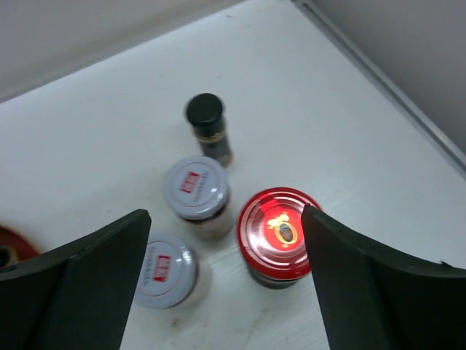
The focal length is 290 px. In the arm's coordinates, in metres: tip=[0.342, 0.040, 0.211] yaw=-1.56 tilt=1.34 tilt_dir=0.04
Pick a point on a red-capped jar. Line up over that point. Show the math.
Red-capped jar: at (269, 229)
Where the gripper would land: (239, 246)
Offset right in the picture ≈ 0.023 m
Offset up in the picture ≈ 0.013 m
Picture right, in the arm's axes = (cos(yaw), sin(yaw)) = (cos(-1.56), sin(-1.56)) = (0.011, -1.000)
Picture up, in the arm's axes = (-sin(yaw), cos(yaw)) = (1.000, 0.011)
Move = offset right × picture right + offset up × picture up = 0.023 × (0.011, -1.000) + 0.013 × (1.000, 0.011) = (0.013, -0.023) m
New position = tip + move = (0.342, 0.040) + (0.013, -0.023) = (0.355, 0.017) m
Length of the move = √(0.013² + (-0.023)²) = 0.026 m
Lined up before moving (within 0.02 m)? 0.026 ≥ 0.02, so no
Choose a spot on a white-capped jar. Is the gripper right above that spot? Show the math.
White-capped jar: at (196, 189)
Where the gripper would land: (239, 246)
Offset right in the picture ≈ -0.041 m
Offset up in the picture ≈ 0.061 m
Picture right, in the arm's axes = (cos(yaw), sin(yaw)) = (cos(-1.56), sin(-1.56)) = (0.011, -1.000)
Picture up, in the arm's axes = (-sin(yaw), cos(yaw)) = (1.000, 0.011)
Move = offset right × picture right + offset up × picture up = -0.041 × (0.011, -1.000) + 0.061 × (1.000, 0.011) = (0.061, 0.042) m
New position = tip + move = (0.342, 0.040) + (0.061, 0.042) = (0.403, 0.082) m
Length of the move = √(0.061² + 0.042²) = 0.074 m
Lined up (within 0.02 m)? 0.074 ≥ 0.02, so no
